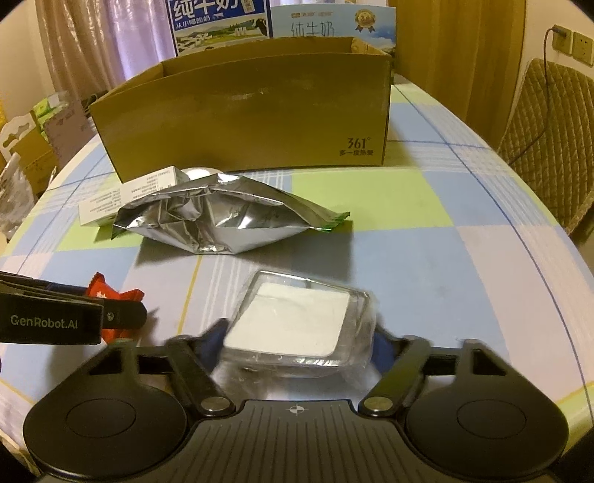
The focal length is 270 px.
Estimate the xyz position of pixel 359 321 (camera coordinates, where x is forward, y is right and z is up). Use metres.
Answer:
(0.120, 0.028, -0.029)

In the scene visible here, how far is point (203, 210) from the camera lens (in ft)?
0.63

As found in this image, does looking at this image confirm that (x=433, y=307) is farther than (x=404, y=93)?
No

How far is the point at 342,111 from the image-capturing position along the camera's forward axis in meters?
0.25

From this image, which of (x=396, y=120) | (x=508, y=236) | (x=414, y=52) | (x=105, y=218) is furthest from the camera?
(x=414, y=52)

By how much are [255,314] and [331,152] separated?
0.714 feet

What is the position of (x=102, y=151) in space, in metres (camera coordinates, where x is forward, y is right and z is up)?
(0.431, -0.390, 0.212)

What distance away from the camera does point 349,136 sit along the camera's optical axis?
0.27 meters

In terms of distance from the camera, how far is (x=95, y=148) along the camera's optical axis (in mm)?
454

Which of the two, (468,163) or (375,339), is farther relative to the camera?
(468,163)

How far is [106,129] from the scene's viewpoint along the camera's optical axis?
0.820 ft

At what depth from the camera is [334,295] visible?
0.14m

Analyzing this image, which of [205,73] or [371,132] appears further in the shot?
[371,132]

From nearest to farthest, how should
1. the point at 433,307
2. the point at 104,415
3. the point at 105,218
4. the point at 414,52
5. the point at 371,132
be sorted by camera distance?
the point at 104,415
the point at 433,307
the point at 105,218
the point at 371,132
the point at 414,52

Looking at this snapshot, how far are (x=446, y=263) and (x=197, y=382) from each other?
7.80 inches

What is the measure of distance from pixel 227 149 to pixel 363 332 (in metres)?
0.25

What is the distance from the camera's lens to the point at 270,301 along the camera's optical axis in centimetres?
13.6

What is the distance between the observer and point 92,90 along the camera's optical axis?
1.19m

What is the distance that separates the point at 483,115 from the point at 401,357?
101.5 centimetres

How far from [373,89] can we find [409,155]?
11.5 centimetres

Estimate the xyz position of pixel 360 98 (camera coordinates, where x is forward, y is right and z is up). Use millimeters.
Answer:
(235, 63, 154)

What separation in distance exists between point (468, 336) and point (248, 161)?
0.27 metres

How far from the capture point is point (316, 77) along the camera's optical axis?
0.724 feet
